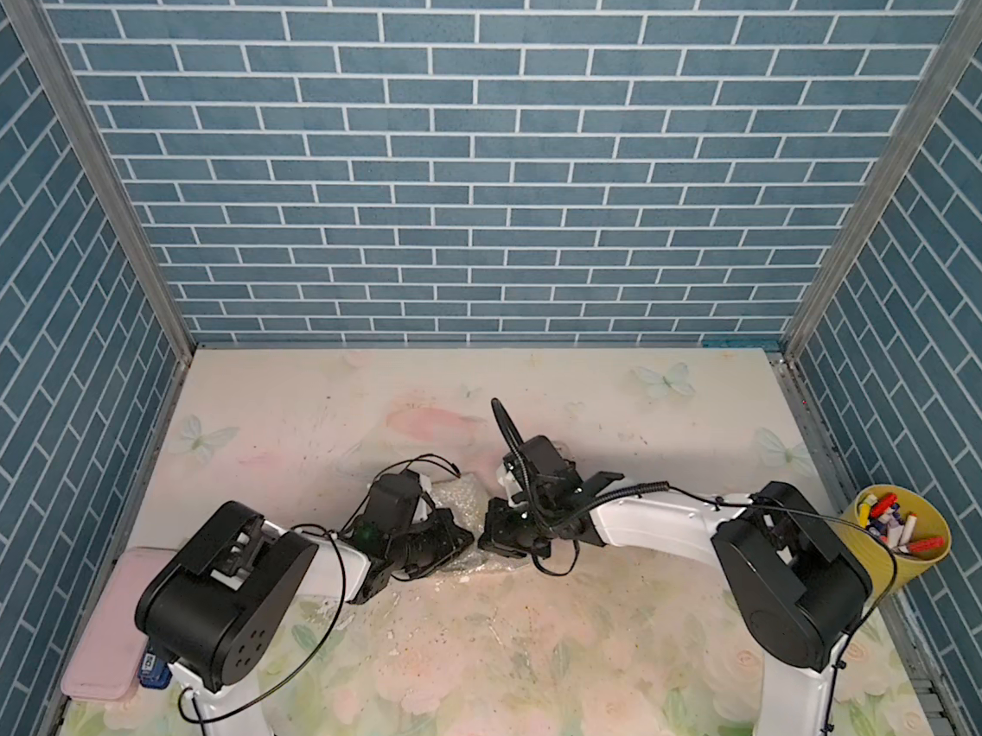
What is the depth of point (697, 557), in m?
0.582
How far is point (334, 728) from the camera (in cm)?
80.7
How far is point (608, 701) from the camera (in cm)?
83.1
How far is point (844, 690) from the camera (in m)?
0.842
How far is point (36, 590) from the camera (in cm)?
83.4
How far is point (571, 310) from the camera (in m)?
1.210
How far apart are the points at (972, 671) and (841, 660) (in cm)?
47.0
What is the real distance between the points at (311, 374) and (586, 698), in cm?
73.5
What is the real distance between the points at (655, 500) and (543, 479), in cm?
16.3
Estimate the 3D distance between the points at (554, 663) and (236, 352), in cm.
82.7
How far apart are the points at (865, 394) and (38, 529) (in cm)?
126.0
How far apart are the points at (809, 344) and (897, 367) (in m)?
0.262
